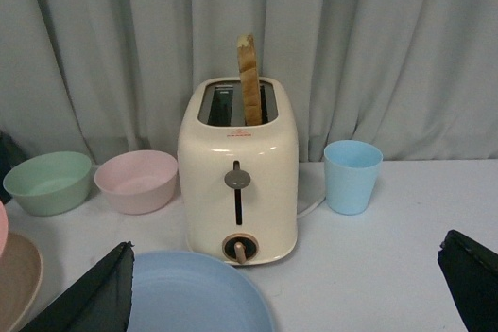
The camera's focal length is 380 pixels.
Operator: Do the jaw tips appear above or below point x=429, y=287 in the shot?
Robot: In the shot, the jaw tips are above point x=429, y=287.
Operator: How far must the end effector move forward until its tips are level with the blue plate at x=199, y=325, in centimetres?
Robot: Measured along the approach axis, the fingertips are short of the blue plate at x=199, y=325 by 16.3 centimetres.
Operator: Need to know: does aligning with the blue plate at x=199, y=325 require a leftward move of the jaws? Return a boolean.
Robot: true
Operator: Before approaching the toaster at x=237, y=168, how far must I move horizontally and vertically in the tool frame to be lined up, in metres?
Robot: To line the gripper up with the toaster at x=237, y=168 in its own frame, it should move 0.012 metres left and 0.119 metres down.
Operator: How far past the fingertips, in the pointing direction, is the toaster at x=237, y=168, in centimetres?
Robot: To be level with the toaster at x=237, y=168, the gripper must still advance 23.3 centimetres.
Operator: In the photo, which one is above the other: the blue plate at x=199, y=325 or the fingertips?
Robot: In the photo, the fingertips are above the blue plate at x=199, y=325.
